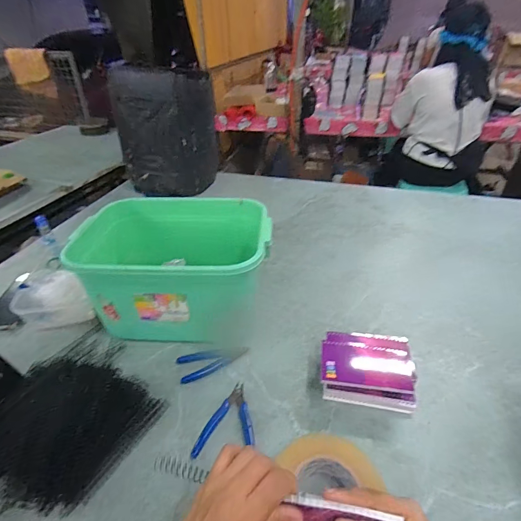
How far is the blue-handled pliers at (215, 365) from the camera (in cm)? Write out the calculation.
Edges: (180, 365), (247, 348)
Physical size parallel to the image plane ≈ 12.3 cm
Size in the image = sqrt((247 - 180)^2 + (365 - 348)^2) = 69 px
Focal length ≈ 330 px
Distance from the camera = focal length * physical size / size in the image = 330 * 12.3 / 69 = 58.8 cm
